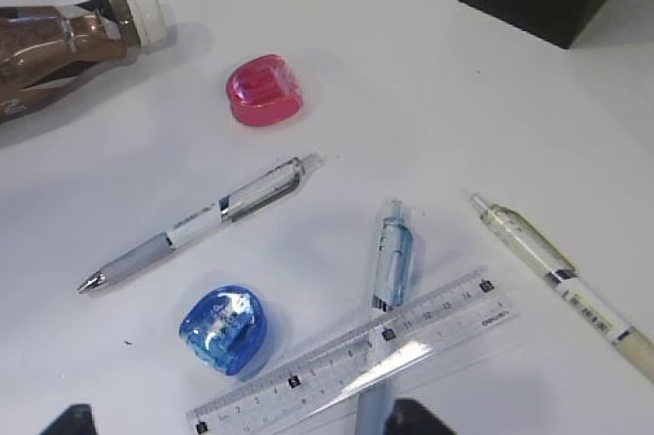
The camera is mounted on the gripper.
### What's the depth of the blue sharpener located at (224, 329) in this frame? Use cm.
From where the picture was taken, the blue sharpener located at (224, 329) is about 30.6 centimeters away.

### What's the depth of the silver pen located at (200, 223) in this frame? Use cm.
From where the picture was taken, the silver pen located at (200, 223) is about 34.2 centimeters away.

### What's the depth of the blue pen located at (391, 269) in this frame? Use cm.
From where the picture was taken, the blue pen located at (391, 269) is about 31.5 centimeters away.

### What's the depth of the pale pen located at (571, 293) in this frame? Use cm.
From where the picture was taken, the pale pen located at (571, 293) is about 29.8 centimeters away.

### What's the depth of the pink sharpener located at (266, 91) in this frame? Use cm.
From where the picture was taken, the pink sharpener located at (266, 91) is about 36.2 centimeters away.

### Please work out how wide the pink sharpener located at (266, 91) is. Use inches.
The pink sharpener located at (266, 91) measures 1.6 inches across.

